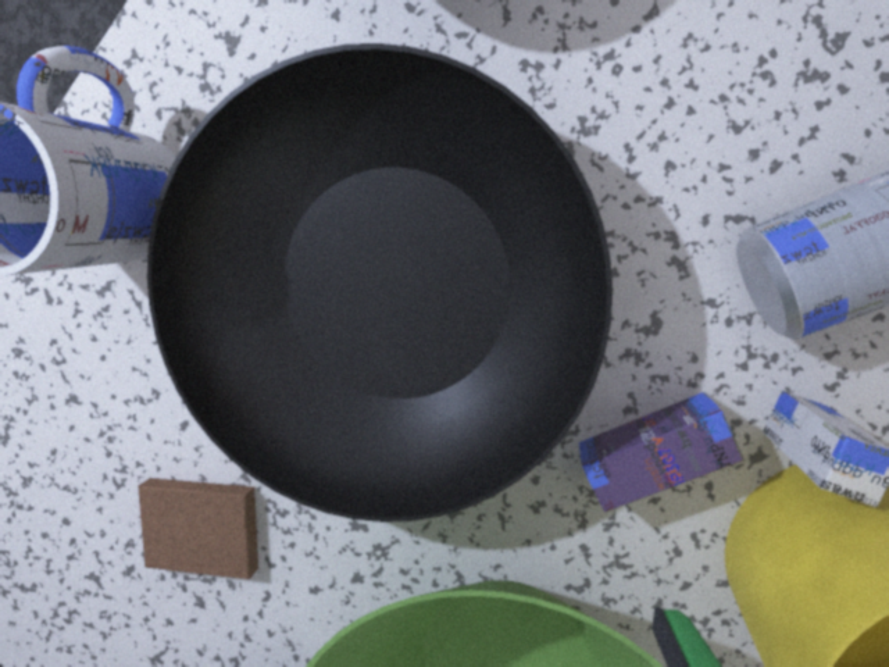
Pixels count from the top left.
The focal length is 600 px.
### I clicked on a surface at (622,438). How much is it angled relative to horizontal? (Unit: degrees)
90°

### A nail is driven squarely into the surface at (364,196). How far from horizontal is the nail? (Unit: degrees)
90°

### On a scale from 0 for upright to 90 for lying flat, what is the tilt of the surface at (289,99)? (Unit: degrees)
32°

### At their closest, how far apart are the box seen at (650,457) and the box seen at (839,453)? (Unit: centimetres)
1.8 centimetres

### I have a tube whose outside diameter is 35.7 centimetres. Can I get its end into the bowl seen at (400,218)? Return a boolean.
false

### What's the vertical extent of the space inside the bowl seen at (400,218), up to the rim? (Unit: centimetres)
5.1 centimetres

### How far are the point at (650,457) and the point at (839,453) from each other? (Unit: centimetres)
7.5 centimetres

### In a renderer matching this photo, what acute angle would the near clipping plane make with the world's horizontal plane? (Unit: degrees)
14°

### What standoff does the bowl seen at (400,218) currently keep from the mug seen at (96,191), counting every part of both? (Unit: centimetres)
1.5 centimetres

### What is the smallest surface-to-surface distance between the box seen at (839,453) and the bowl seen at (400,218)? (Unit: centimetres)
9.5 centimetres

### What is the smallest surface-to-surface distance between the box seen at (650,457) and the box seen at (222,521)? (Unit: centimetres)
18.9 centimetres

